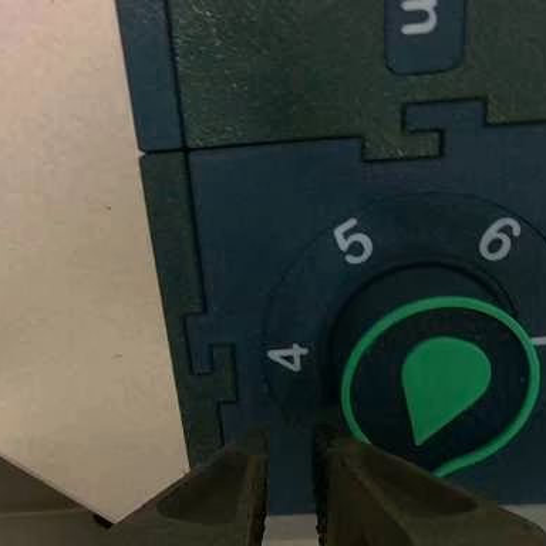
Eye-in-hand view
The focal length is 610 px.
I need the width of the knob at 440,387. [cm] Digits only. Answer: 4.0
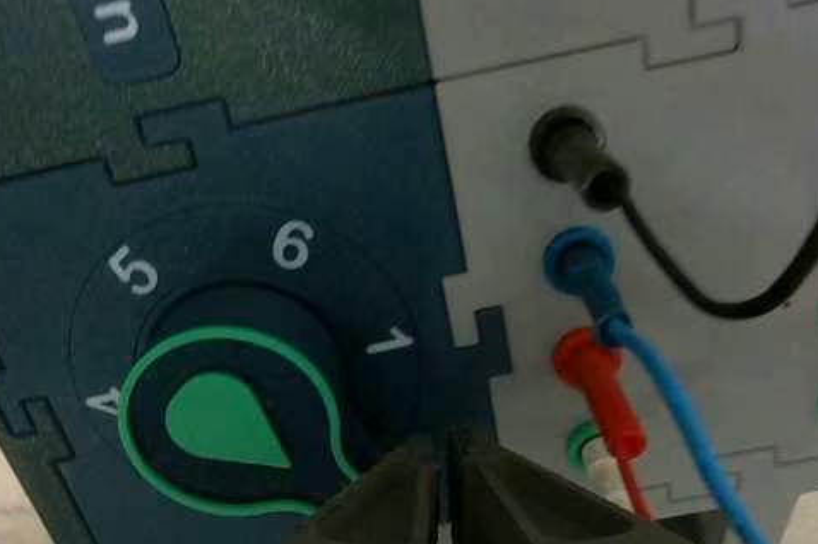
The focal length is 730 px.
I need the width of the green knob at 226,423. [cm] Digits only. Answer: 1.9
